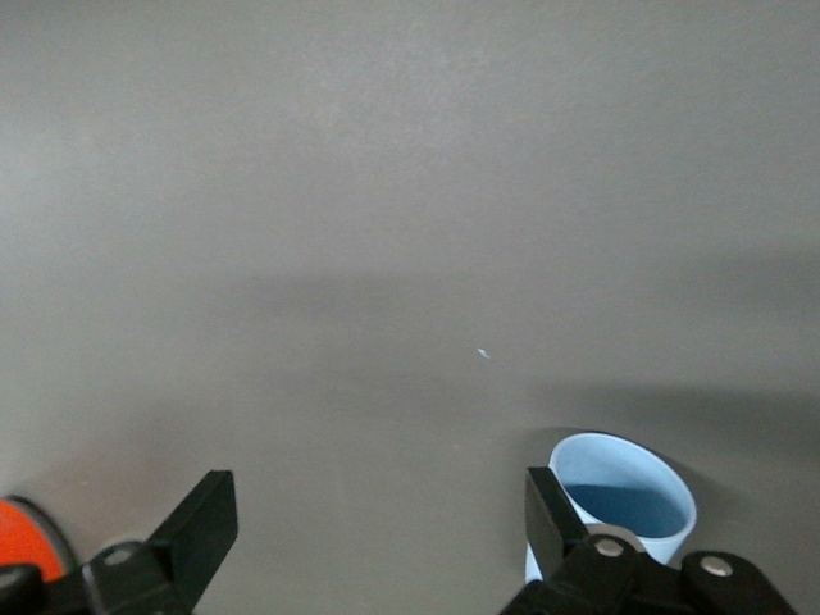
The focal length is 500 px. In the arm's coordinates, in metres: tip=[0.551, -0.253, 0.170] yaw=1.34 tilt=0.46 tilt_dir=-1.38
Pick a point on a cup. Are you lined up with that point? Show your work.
Cup: at (616, 483)
Where the gripper would land: (511, 341)
Offset right in the picture ≈ 0.071 m
Offset up in the picture ≈ -0.082 m
Picture right, in the arm's axes = (cos(yaw), sin(yaw)) = (cos(1.34), sin(1.34)) = (0.229, 0.973)
Picture up, in the arm's axes = (-sin(yaw), cos(yaw)) = (-0.973, 0.229)
Move = offset right × picture right + offset up × picture up = 0.071 × (0.229, 0.973) + (-0.082) × (-0.973, 0.229) = (0.096, 0.050) m
Goal = tip + move = (0.551, -0.253) + (0.096, 0.050) = (0.647, -0.203) m
Distance to move = √(0.096² + 0.050²) = 0.108 m
Lined up (within 0.02 m)? 0.108 ≥ 0.02, so no
